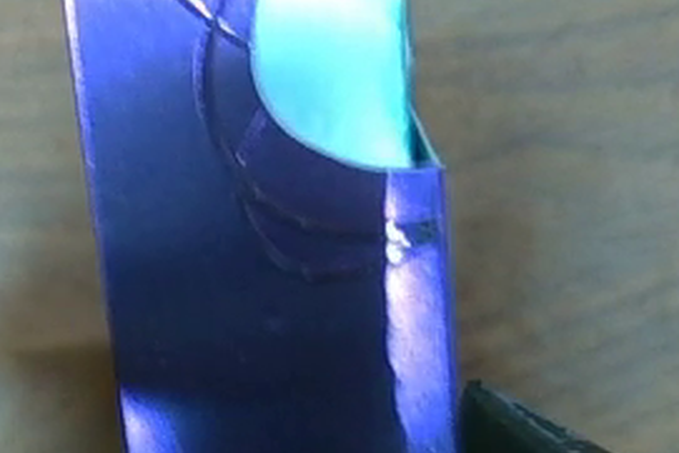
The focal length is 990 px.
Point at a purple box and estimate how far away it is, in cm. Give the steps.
Location: (251, 251)
Edges: (86, 164), (420, 132)
Size in the image = sqrt((420 - 86)^2 + (164 - 132)^2) = 336 px
Real size: about 3.9 cm
Distance = focal length * real size / size in the image = 990 * 3.9 / 336 = 11.5 cm
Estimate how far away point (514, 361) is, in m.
0.159
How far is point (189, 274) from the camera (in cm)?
11.9
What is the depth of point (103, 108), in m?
0.116
